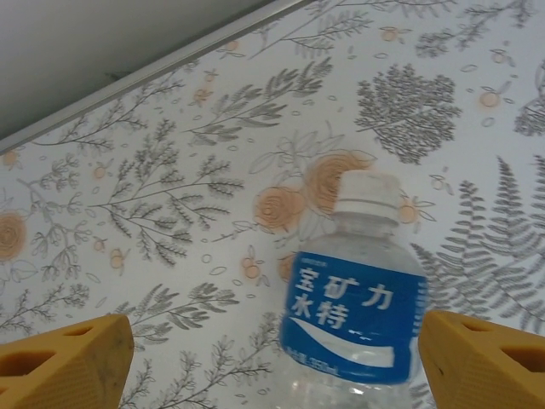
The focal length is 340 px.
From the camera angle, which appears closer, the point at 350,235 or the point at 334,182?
the point at 350,235

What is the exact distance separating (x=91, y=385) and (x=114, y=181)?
0.647 feet

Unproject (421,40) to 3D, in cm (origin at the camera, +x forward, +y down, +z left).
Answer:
(20.6, -10.2, -9.5)

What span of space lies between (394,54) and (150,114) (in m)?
0.17

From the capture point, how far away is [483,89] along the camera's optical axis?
19.3 cm

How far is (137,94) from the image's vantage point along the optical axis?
0.26m

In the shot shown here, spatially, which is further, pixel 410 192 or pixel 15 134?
pixel 15 134

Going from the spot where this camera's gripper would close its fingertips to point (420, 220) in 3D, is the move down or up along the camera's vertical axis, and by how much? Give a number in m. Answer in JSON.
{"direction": "up", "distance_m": 0.026}

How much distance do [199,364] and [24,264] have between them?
6.43 inches

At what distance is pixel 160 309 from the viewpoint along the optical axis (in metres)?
0.22

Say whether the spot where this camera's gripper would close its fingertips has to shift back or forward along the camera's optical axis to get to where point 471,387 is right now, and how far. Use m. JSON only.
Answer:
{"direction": "back", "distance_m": 0.023}

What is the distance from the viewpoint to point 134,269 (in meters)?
0.23

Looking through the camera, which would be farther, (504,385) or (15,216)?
(15,216)

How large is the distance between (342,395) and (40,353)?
164 mm

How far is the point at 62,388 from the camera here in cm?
6.5

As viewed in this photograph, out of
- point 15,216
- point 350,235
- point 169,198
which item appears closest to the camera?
point 350,235

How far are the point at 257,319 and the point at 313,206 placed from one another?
0.254 feet

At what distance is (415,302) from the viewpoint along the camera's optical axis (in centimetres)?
13.7

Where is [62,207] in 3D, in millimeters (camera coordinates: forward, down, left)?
(257, 2, 159)

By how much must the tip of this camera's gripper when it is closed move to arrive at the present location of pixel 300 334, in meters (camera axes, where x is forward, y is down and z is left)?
(0.048, 0.020, -0.011)

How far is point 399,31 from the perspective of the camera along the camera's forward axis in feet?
0.69

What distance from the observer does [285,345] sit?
149 mm

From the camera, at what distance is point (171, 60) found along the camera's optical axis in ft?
0.84

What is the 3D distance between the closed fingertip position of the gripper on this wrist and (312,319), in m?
0.05

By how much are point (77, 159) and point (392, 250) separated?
0.24 meters

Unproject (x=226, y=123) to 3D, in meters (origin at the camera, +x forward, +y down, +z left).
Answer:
(0.232, -0.056, 0.030)

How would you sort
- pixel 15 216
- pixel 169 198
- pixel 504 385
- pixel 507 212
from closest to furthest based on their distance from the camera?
pixel 504 385 < pixel 507 212 < pixel 169 198 < pixel 15 216
